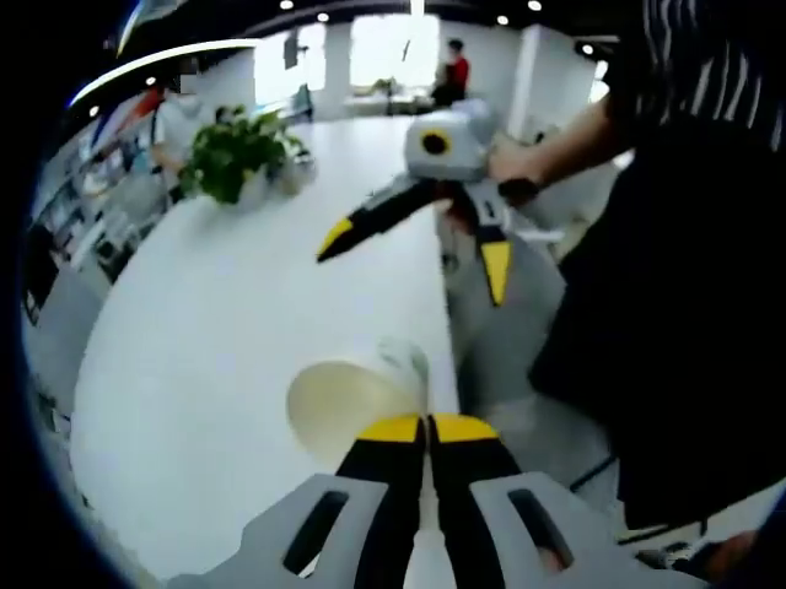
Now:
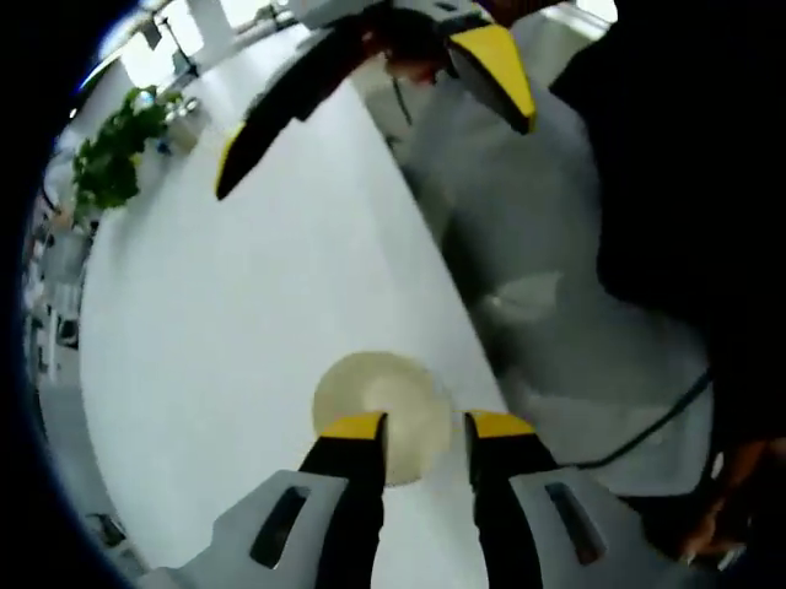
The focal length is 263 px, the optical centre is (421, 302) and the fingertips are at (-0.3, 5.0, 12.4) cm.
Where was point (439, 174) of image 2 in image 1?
[470, 307]
